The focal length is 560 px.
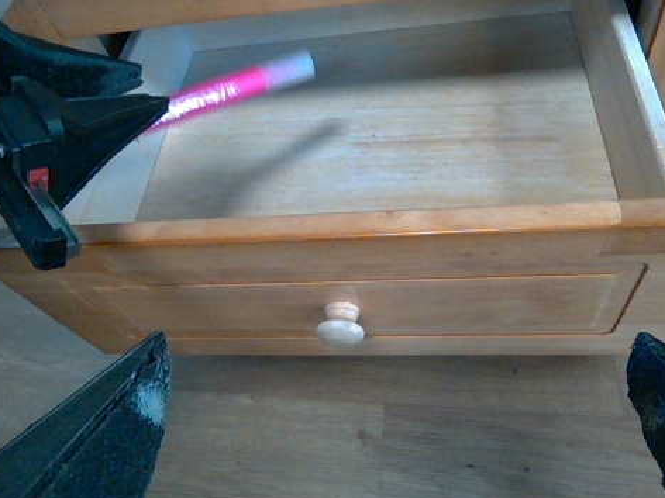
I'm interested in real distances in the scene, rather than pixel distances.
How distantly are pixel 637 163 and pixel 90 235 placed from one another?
0.287 metres

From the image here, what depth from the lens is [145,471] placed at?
3.63 inches

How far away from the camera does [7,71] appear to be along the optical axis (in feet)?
0.785

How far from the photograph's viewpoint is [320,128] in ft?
1.388

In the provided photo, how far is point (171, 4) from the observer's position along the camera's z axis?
13.09 inches

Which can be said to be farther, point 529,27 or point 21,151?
point 529,27

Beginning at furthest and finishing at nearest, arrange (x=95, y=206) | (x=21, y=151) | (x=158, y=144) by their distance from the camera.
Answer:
1. (x=158, y=144)
2. (x=95, y=206)
3. (x=21, y=151)

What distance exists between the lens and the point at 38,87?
0.220 meters

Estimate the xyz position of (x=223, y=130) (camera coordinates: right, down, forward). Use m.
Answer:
(-0.086, -0.095, 0.443)

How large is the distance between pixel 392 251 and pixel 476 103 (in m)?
0.210

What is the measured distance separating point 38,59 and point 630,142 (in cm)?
30.8

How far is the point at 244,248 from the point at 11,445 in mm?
180

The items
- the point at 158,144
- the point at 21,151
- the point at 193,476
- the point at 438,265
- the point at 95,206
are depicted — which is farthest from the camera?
the point at 193,476

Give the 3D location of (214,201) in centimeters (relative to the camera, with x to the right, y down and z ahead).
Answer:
(-8.5, -3.5, 40.7)

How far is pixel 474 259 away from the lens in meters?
0.244

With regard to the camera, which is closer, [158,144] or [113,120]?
[113,120]

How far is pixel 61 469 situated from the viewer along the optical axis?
0.228ft

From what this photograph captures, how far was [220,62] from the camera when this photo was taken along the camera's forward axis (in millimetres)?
485

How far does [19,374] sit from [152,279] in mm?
551

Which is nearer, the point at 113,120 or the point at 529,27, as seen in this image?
the point at 113,120

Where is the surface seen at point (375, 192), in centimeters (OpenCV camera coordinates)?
(3.0, -3.9, 38.4)

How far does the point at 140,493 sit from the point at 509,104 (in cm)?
37.4

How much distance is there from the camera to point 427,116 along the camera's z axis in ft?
1.339
